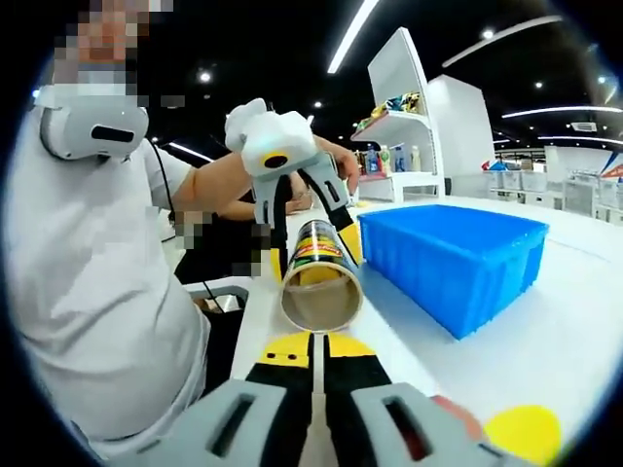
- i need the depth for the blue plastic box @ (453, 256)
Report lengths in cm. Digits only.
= 12.1
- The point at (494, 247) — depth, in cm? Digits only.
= 20.4
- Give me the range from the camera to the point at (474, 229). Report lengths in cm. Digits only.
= 24.2
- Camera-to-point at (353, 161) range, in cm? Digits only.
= 24.2
